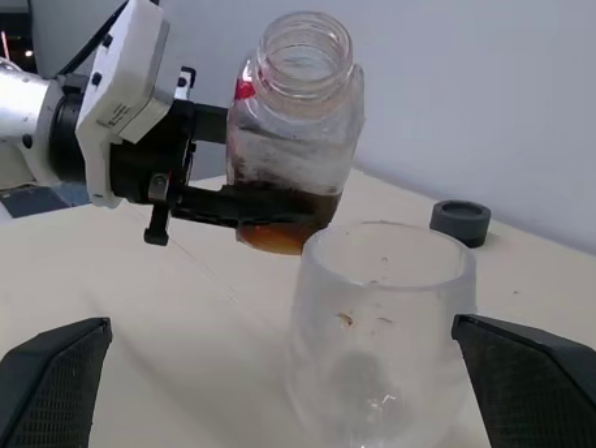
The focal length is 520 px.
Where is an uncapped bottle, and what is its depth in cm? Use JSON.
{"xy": [293, 128], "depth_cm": 23.3}
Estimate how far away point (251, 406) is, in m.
0.35
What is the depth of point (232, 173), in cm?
26.6
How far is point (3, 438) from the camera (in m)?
0.06
